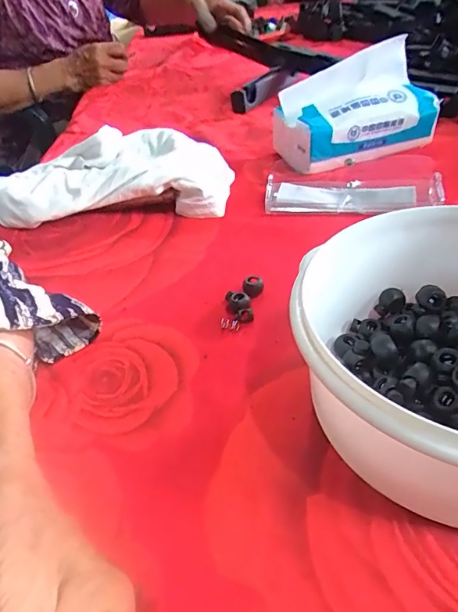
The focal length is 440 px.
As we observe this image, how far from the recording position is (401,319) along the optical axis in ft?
0.84

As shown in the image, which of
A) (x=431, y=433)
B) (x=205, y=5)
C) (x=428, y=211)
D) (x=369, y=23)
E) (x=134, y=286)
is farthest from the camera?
(x=369, y=23)

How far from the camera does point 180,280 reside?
0.35 m

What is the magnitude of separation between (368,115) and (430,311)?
0.890 feet

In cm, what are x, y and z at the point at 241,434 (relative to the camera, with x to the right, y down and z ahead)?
(0.7, 7.0, 24.0)

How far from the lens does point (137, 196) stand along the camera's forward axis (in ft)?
1.39

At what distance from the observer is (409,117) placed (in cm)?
44.4

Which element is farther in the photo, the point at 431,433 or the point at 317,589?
the point at 317,589

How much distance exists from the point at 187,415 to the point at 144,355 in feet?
0.19

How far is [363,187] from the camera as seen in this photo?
41.3 centimetres

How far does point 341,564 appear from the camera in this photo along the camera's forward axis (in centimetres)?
18.5

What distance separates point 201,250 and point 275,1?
4.784 feet

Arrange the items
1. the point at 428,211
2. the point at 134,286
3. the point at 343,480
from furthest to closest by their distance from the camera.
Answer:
the point at 134,286 → the point at 428,211 → the point at 343,480

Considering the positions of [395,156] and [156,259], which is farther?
[395,156]

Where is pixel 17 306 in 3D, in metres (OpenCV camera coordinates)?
(-0.127, 0.000, 0.264)

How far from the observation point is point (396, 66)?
479 mm

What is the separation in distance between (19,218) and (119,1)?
759 mm

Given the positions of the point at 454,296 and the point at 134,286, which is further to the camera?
the point at 134,286

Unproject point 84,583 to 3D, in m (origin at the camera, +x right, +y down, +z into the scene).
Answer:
(-0.050, 0.096, 0.153)

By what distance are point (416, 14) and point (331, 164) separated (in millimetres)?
615

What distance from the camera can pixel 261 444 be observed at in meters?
0.23

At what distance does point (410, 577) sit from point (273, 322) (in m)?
0.17

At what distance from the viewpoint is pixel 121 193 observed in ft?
1.38
